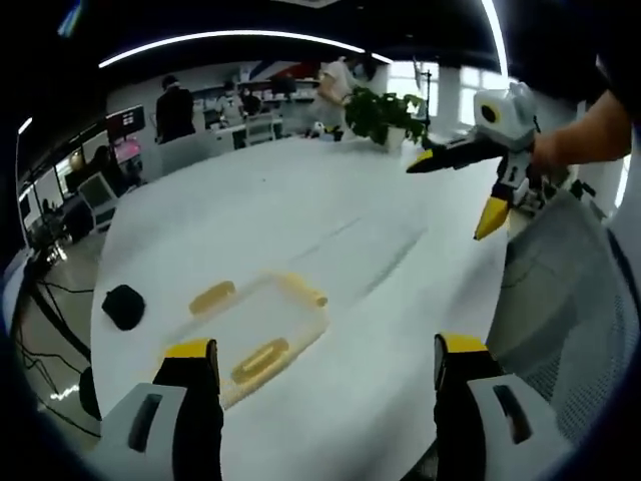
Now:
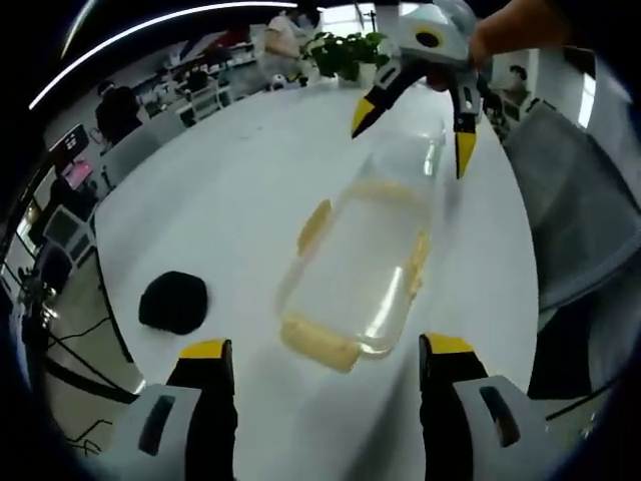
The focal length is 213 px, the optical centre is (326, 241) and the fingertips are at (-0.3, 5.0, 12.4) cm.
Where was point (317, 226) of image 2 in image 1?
[215, 300]
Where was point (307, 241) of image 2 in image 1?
[201, 308]
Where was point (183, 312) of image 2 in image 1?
[124, 316]
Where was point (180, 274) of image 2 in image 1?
[129, 289]
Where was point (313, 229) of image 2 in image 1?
[209, 302]
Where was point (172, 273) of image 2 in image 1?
[125, 286]
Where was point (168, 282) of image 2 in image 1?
[121, 292]
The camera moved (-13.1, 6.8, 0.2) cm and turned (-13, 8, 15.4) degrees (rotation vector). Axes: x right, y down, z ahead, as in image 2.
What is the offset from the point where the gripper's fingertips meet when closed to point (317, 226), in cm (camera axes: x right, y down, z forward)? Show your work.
Match in image 1: (215, 300)
Lens distortion: too large to triangulate
Depth: about 20.4 cm
Right of the camera = (x - centre x) * depth / focal length = (317 - 326) * 20.4 / 213 = -0.9 cm
Down from the camera = (y - centre y) * depth / focal length = (226 - 241) * 20.4 / 213 = -1.4 cm
From the fingertips = (right, down, depth) - fingertips = (-0.9, -1.4, 20.4) - (-0.3, 5.0, 12.4) = (-0.6, -6.4, 8.0) cm
Would closing now pinch that exact spot? no
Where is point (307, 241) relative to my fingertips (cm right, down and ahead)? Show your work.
Match in image 1: (201, 308)
Lens distortion: too large to triangulate
Depth: about 19.5 cm
Right of the camera = (x - centre x) * depth / focal length = (307 - 326) * 19.5 / 213 = -1.7 cm
Down from the camera = (y - centre y) * depth / focal length = (241 - 241) * 19.5 / 213 = 0.0 cm
From the fingertips = (right, down, depth) - fingertips = (-1.7, 0.0, 19.5) - (-0.3, 5.0, 12.4) = (-1.4, -5.0, 7.1) cm
Would closing now pinch that exact spot? no
